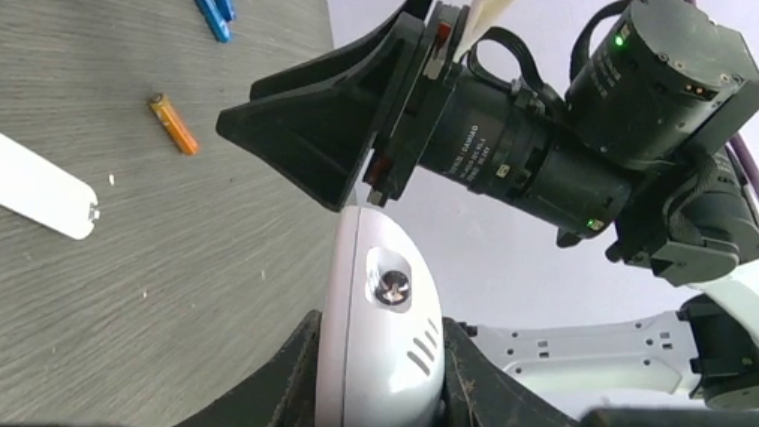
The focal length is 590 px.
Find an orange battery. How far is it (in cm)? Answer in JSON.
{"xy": [159, 104], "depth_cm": 33.3}
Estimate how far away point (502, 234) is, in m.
0.83
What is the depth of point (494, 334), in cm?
53.5
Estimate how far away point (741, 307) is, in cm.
40.0
